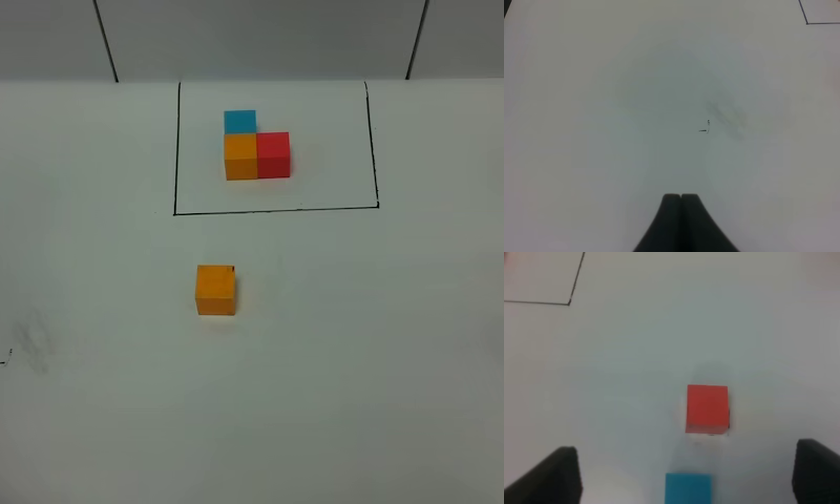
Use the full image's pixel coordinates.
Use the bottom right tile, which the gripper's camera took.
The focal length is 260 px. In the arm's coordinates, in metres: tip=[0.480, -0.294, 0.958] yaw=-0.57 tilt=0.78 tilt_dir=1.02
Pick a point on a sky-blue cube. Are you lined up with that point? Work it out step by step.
Sky-blue cube: at (688, 487)
Going straight down, the gripper lands at: (675, 472)
Gap right in the picture ≈ 0.012 m
Gap up in the picture ≈ -0.014 m
Picture right, in the arm's axes = (cos(yaw), sin(yaw)) = (cos(-0.57), sin(-0.57)) = (0.842, -0.540)
Picture up, in the arm's axes = (-sin(yaw), cos(yaw)) = (0.540, 0.842)
Move = gap right * picture right + gap up * picture up = 0.012 * (0.842, -0.540) + (-0.014) * (0.540, 0.842) = (0.003, -0.018) m
Target = tip + move = (0.480, -0.294) + (0.003, -0.018) = (0.483, -0.312) m
Distance to move = sqrt(0.003^2 + (-0.018)^2) = 0.018 m
Lined up (within 0.02 m)? 0.018 < 0.02, so yes
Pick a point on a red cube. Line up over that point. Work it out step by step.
Red cube: at (707, 409)
Going straight down, the gripper lands at: (675, 472)
Gap right in the picture ≈ 0.035 m
Gap up in the picture ≈ 0.062 m
Picture right, in the arm's axes = (cos(yaw), sin(yaw)) = (cos(-0.57), sin(-0.57)) = (0.842, -0.540)
Picture up, in the arm's axes = (-sin(yaw), cos(yaw)) = (0.540, 0.842)
Move = gap right * picture right + gap up * picture up = 0.035 * (0.842, -0.540) + 0.062 * (0.540, 0.842) = (0.063, 0.033) m
Target = tip + move = (0.480, -0.294) + (0.063, 0.033) = (0.543, -0.261) m
Distance to move = sqrt(0.063^2 + 0.033^2) = 0.071 m
Lined up before moving (within 0.02 m)? 0.071 >= 0.02, so no
